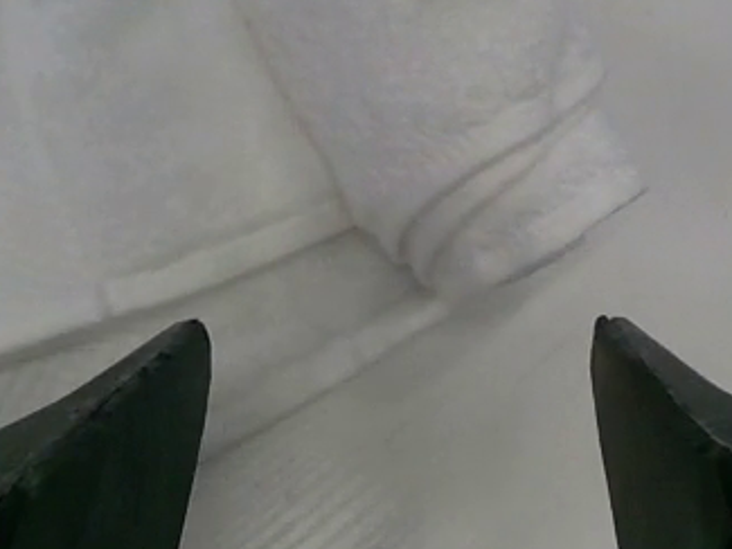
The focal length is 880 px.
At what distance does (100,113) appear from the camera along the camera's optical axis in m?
0.23

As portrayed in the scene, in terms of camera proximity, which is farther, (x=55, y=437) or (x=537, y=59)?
(x=537, y=59)

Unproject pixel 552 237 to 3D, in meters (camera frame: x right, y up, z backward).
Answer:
(0.043, 0.008, -0.202)

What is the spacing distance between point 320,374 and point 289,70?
81 mm

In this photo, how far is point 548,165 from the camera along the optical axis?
0.20m

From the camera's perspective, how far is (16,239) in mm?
216

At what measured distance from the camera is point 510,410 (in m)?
0.26

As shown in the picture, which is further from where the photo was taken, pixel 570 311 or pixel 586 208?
pixel 570 311

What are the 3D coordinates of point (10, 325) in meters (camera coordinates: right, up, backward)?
(-0.082, -0.011, -0.211)

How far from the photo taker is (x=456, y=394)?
25.6 centimetres

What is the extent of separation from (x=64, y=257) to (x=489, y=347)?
122 millimetres

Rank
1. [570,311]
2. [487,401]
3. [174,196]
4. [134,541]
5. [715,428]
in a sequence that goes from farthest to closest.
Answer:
1. [570,311]
2. [487,401]
3. [174,196]
4. [134,541]
5. [715,428]

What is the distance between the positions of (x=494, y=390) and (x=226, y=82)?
0.390 ft

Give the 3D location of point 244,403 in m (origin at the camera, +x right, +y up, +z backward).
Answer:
(-0.031, -0.033, -0.229)

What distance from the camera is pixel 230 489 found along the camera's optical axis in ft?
0.73

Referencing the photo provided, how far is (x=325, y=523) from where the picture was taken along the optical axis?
22.9cm

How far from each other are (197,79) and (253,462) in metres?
0.11

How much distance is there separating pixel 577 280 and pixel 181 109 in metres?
0.14

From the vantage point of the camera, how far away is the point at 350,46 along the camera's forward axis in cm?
20.7

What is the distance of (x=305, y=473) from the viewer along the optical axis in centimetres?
23.1

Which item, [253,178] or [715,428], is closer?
[715,428]

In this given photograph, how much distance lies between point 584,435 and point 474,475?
0.140ft

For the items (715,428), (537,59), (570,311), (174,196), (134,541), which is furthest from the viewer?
(570,311)
